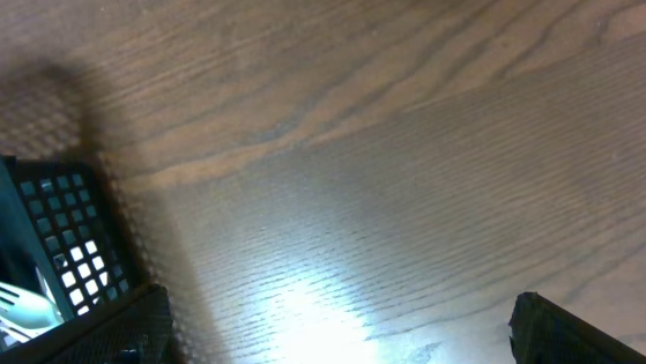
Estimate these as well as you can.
nearer the camera, the spot at <62, 206> or the spot at <82, 142> = the spot at <62, 206>
nearer the camera, the spot at <583, 359> or the spot at <78, 146> = the spot at <583, 359>
the spot at <377, 17> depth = 26.3 cm
line length the spot at <377, 17> to the spot at <355, 237> = 16.2 cm
depth at the spot at <86, 1> = 28.3 cm
the spot at <355, 237> range from camera = 28.8 cm
true distance the spot at <86, 1> to the spot at <82, 142> = 10.5 cm
